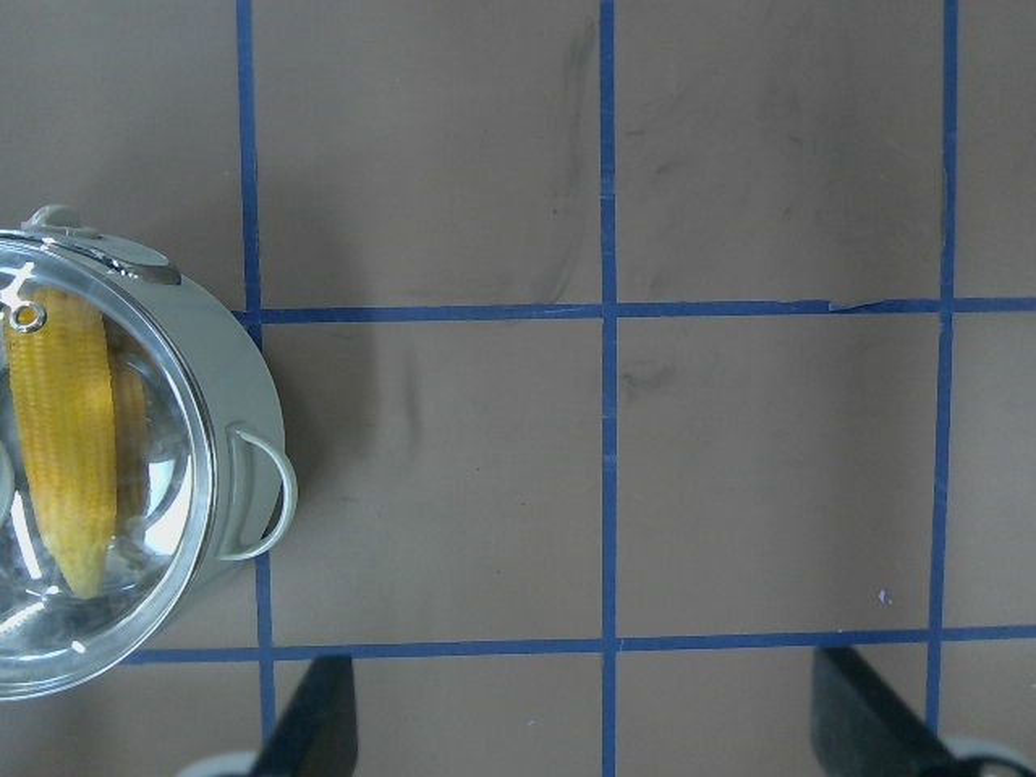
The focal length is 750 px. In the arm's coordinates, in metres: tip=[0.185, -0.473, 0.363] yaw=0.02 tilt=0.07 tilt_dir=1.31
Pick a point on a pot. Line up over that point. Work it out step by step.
Pot: at (146, 468)
Spot straight below the gripper: (531, 457)
Gap right in the picture ≈ -0.235 m
Gap up in the picture ≈ 0.004 m
Picture right, in the arm's axes = (cos(yaw), sin(yaw)) = (cos(0.02), sin(0.02)) = (1.000, 0.020)
Picture up, in the arm's axes = (-sin(yaw), cos(yaw)) = (-0.020, 1.000)
Move = gap right * picture right + gap up * picture up = -0.235 * (1.000, 0.020) + 0.004 * (-0.020, 1.000) = (-0.235, -0.001) m
New position = tip + move = (0.185, -0.473) + (-0.235, -0.001) = (-0.050, -0.474) m
Length of the move = sqrt((-0.235)^2 + (-0.001)^2) = 0.235 m
Lined up before the move (within 0.02 m)? 0.235 >= 0.02, so no
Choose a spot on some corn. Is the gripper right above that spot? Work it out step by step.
Corn: at (59, 360)
Spot straight below the gripper: (531, 457)
Gap right in the picture ≈ -0.267 m
Gap up in the picture ≈ 0.070 m
Picture right, in the arm's axes = (cos(yaw), sin(yaw)) = (cos(0.02), sin(0.02)) = (1.000, 0.020)
Picture up, in the arm's axes = (-sin(yaw), cos(yaw)) = (-0.020, 1.000)
Move = gap right * picture right + gap up * picture up = -0.267 * (1.000, 0.020) + 0.070 * (-0.020, 1.000) = (-0.268, 0.065) m
New position = tip + move = (0.185, -0.473) + (-0.268, 0.065) = (-0.083, -0.408) m
Length of the move = sqrt((-0.268)^2 + 0.065^2) = 0.276 m
Lined up (within 0.02 m)? 0.276 >= 0.02, so no
